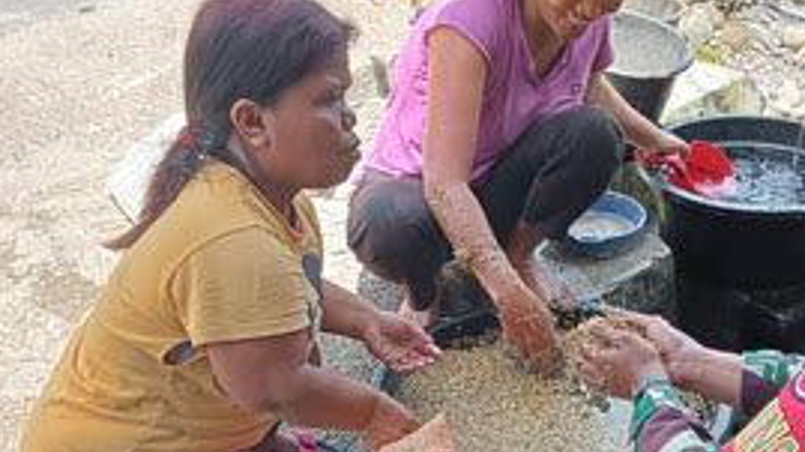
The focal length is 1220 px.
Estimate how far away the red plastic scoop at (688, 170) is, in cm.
316.8
